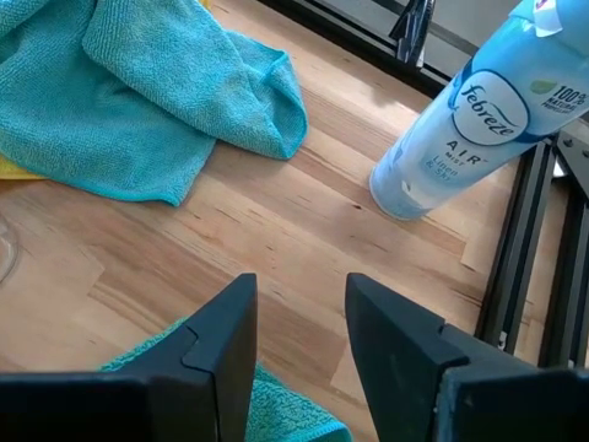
- Measuring the spray bottle at pixel (569, 47)'s sideways offset from the gripper along the camera's left-to-right axis, is it positive or negative?
a: positive
b: negative
- a
- Pulling the spray bottle at pixel (569, 47) toward the side edge of the photo it's farthest from: right or left?
a: right
b: left
- b
